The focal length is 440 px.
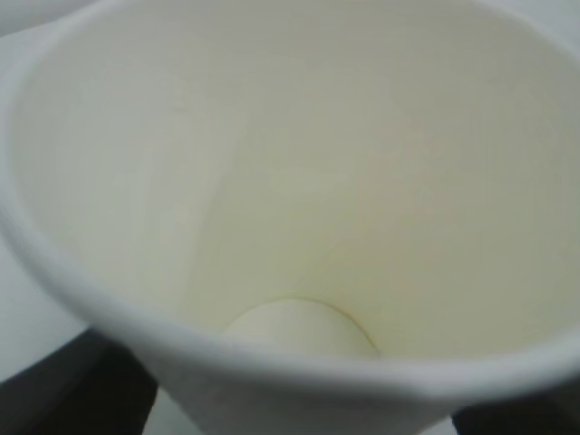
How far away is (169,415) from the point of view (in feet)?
0.459

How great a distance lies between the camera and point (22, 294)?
0.165 m

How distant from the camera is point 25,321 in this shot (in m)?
0.158

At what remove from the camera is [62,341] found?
0.505 feet

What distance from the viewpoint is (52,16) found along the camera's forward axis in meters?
0.337

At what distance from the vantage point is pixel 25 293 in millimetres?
166

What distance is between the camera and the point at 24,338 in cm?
15.4

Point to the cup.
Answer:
(299,208)
